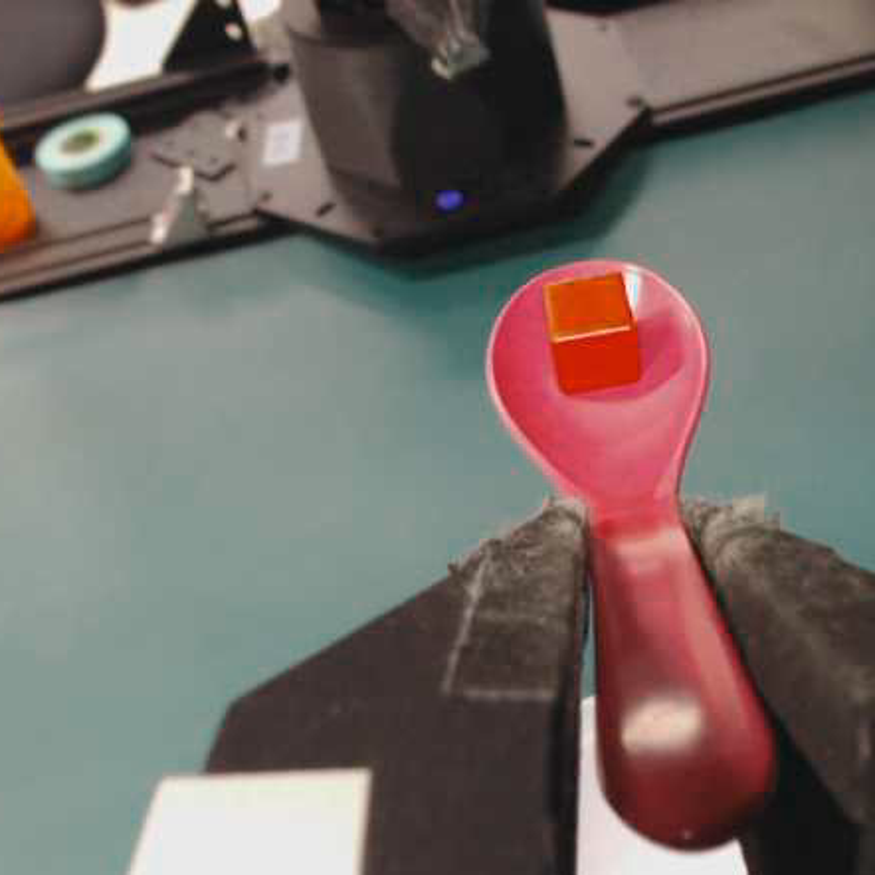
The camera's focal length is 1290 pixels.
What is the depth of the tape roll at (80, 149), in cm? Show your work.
Real size ≈ 5.2 cm
Edge pixels: (36, 165), (130, 142)
Size in the image = √((130 − 36)² + (165 − 142)²) = 97 px
Distance from the camera = focal length × real size / size in the image = 1290 × 5.2 / 97 = 69.2 cm
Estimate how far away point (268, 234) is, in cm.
62.4
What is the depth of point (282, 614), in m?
0.461
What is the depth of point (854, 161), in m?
0.583
